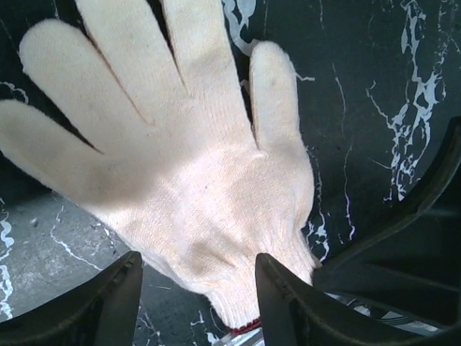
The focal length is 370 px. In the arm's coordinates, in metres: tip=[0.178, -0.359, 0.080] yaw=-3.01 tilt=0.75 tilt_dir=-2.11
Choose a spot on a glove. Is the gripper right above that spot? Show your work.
Glove: at (203, 191)
Spot straight below the gripper: (151, 225)
Offset right in the picture ≈ 0.032 m
Offset up in the picture ≈ 0.014 m
Picture right, in the arm's axes = (cos(yaw), sin(yaw)) = (cos(-3.01), sin(-3.01)) = (-0.991, -0.131)
Picture up, in the arm's axes = (-sin(yaw), cos(yaw)) = (0.131, -0.991)
Move = offset right × picture right + offset up × picture up = 0.032 × (-0.991, -0.131) + 0.014 × (0.131, -0.991) = (-0.030, -0.018) m
Goal = tip + move = (0.178, -0.359) + (-0.030, -0.018) = (0.148, -0.377) m
Length of the move = √((-0.030)² + (-0.018)²) = 0.035 m
Lined up (within 0.02 m)? 0.035 ≥ 0.02, so no
